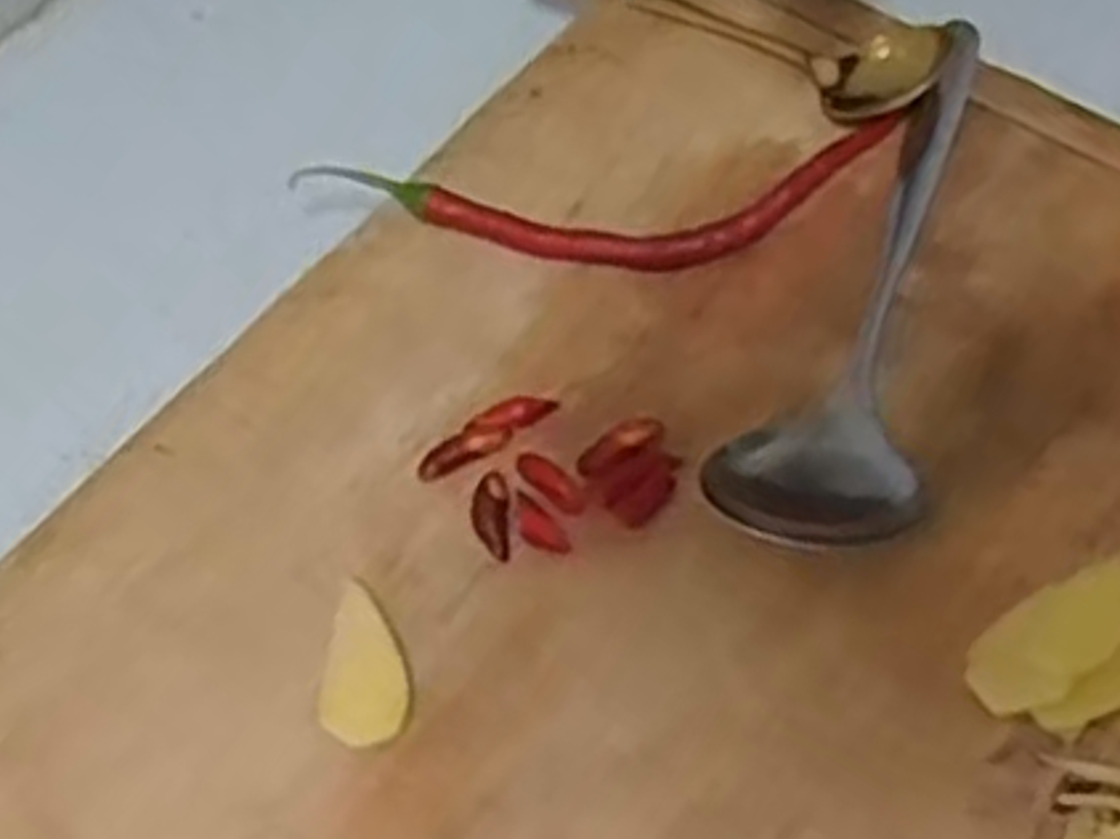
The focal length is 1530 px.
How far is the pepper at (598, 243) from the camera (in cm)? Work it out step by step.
Edges: (292, 181), (896, 126)
Actual size ~ 18.1 cm
Size in pixels = sqrt((896 - 292)**2 + (181 - 126)**2) = 606 px
Distance from the camera = focal length * actual size / size in pixels = 1530 * 18.1 / 606 = 45.7 cm
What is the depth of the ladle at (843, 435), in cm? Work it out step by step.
Edges: (976, 28), (714, 509)
Actual size ~ 15.8 cm
Size in pixels = sqrt((976 - 714)**2 + (509 - 28)**2) = 548 px
Distance from the camera = focal length * actual size / size in pixels = 1530 * 15.8 / 548 = 44.1 cm
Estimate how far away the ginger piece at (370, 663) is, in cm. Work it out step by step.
Edges: (369, 590), (339, 742)
Actual size ~ 3.9 cm
Size in pixels = sqrt((369 - 339)**2 + (742 - 590)**2) = 155 px
Distance from the camera = focal length * actual size / size in pixels = 1530 * 3.9 / 155 = 38.5 cm
